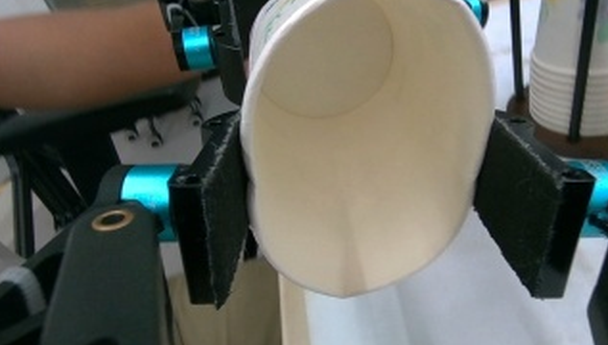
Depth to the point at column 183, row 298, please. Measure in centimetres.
38.6
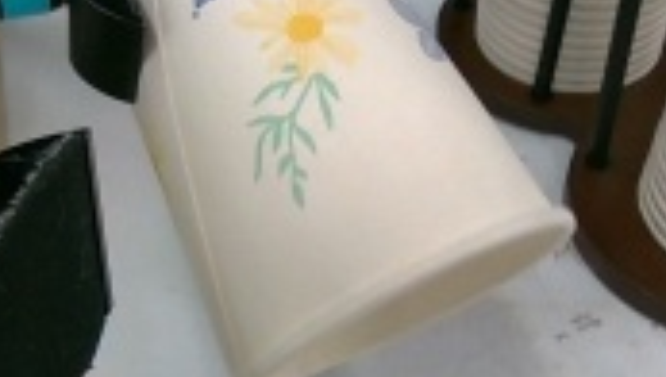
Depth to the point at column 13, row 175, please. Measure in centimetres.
9.1
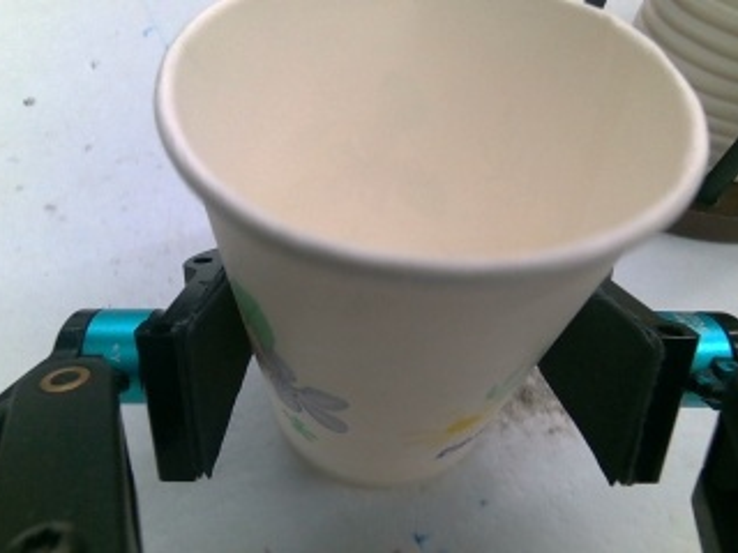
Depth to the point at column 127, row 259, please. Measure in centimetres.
14.5
